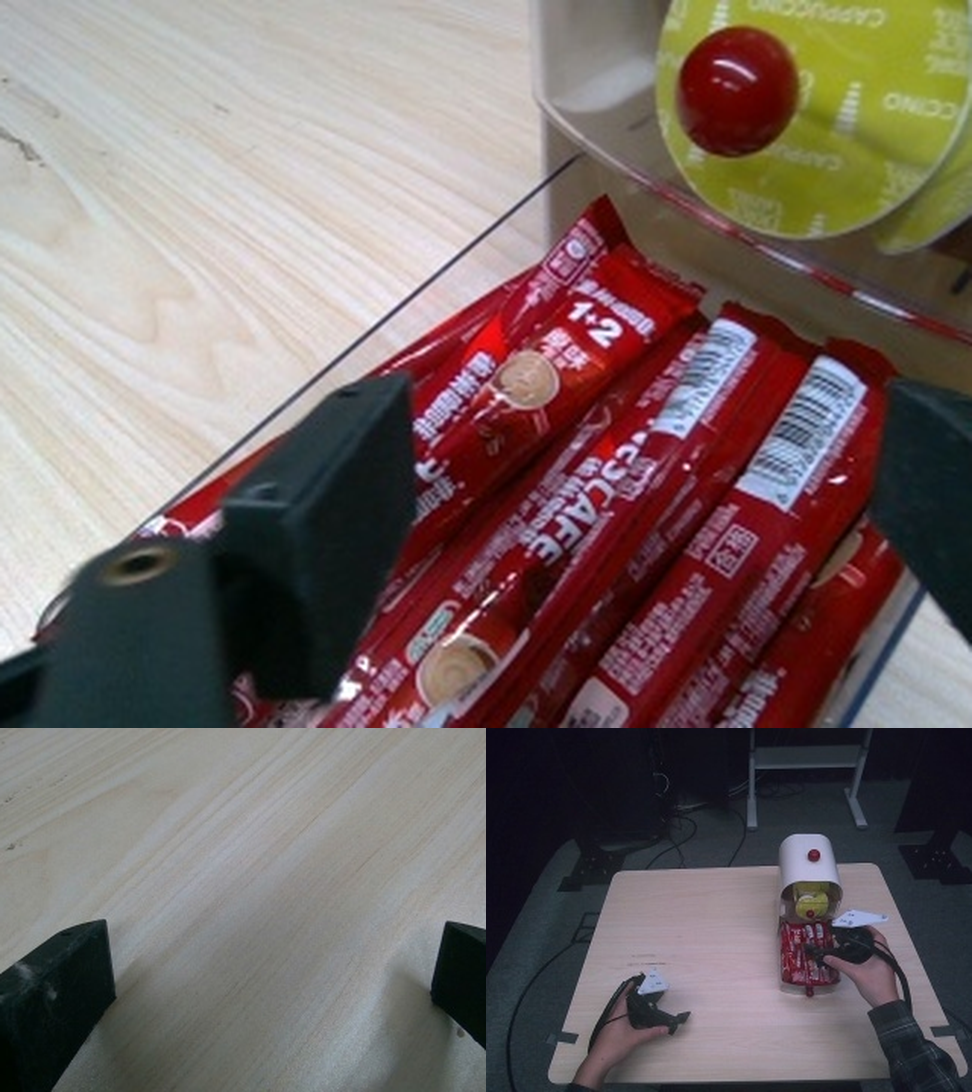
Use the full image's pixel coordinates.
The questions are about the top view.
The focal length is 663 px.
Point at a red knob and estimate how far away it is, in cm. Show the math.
Pixel: (736, 89)
Edge pixels: (679, 92), (797, 92)
Apparent size = 797 - 679 = 118 px
Real size ≈ 1.6 cm
Distance from the camera = focal length × real size / apparent size = 663 × 1.6 / 118 = 9.0 cm
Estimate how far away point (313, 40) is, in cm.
38.3
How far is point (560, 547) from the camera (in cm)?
12.6
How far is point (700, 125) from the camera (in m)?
0.094
